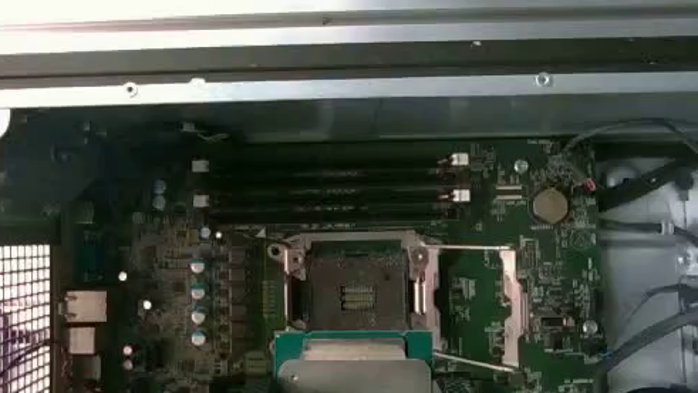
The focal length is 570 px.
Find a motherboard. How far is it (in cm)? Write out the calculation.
Pixel: (235, 245)
Edges: (108, 301), (599, 301)
Apparent span = 599 - 108 = 491 px
Real span ≈ 28.1 cm
Distance = focal length · real span / apparent span = 570 · 28.1 / 491 = 32.6 cm
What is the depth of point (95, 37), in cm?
36.8
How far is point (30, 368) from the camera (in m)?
0.274
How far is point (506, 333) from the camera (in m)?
0.325
